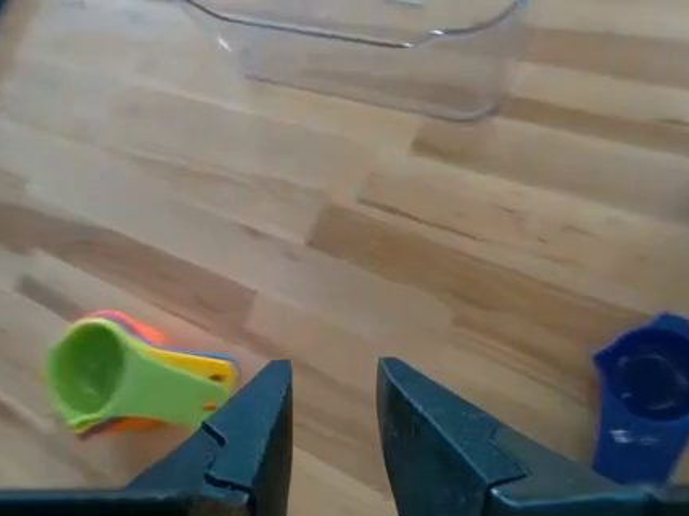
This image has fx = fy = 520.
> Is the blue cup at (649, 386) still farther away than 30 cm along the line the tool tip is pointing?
No
